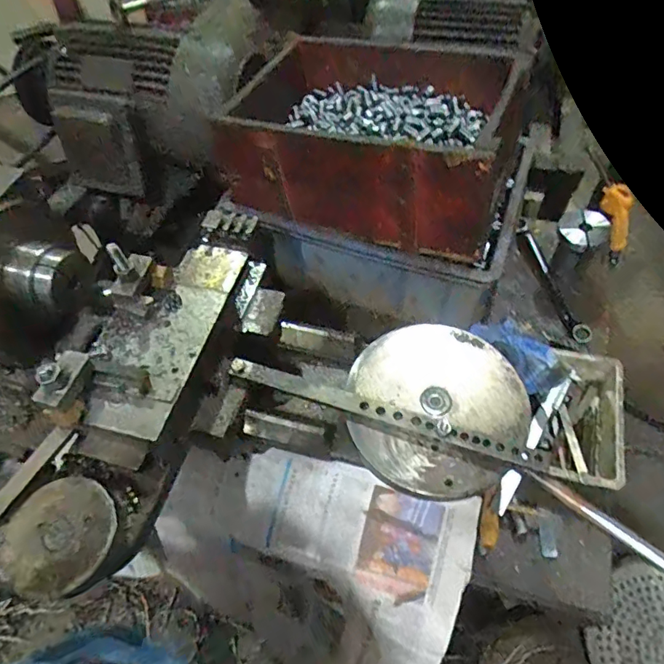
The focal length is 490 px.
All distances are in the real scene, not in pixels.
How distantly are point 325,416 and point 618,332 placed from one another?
4.360ft

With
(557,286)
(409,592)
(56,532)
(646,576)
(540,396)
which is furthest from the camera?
(646,576)

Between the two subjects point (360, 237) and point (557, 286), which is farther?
point (557, 286)

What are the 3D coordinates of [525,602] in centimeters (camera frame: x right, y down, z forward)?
(45.3, 63.2, 114.7)

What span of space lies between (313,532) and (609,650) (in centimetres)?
96.0

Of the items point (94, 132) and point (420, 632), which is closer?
point (420, 632)

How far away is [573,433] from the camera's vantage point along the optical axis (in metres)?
0.592

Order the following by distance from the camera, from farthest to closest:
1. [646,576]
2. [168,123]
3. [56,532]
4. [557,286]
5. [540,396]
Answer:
[646,576]
[557,286]
[168,123]
[540,396]
[56,532]

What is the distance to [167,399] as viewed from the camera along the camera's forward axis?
46.6 centimetres

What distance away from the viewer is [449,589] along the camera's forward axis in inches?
21.16

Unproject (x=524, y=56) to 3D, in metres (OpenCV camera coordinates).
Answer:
(0.315, -0.451, 0.802)

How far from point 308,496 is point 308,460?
0.041m

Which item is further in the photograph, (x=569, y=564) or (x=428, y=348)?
(x=569, y=564)

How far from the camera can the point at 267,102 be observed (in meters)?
0.710

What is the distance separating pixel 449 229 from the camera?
60.6 cm

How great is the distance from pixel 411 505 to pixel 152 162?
0.589 metres

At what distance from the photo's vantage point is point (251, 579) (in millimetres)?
691

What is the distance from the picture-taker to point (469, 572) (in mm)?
538

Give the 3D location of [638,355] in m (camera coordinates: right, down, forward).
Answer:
(0.944, 0.073, 1.512)

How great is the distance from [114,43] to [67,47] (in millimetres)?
62

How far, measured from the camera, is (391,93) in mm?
692

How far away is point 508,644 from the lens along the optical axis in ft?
3.624

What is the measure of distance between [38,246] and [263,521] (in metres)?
0.392
